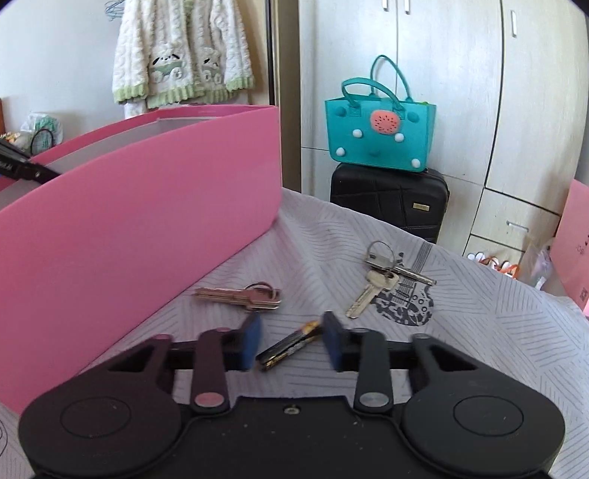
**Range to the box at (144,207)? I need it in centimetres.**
14.5 cm

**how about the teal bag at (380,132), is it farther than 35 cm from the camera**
yes

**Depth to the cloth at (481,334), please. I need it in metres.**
0.152 m

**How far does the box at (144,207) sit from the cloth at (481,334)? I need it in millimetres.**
231 mm

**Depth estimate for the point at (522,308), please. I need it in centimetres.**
16.6 cm

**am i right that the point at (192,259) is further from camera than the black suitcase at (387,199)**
no

